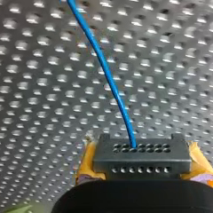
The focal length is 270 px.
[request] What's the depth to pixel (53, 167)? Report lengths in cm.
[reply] 36.2 cm
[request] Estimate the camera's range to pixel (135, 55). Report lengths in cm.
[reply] 23.8 cm
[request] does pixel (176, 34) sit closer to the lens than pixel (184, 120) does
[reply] Yes
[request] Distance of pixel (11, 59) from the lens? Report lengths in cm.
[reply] 24.9 cm
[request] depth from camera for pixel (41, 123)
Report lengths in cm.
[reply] 30.5 cm
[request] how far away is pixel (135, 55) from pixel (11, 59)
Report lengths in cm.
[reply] 10.9 cm
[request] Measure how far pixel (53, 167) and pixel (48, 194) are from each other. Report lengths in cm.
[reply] 7.4 cm
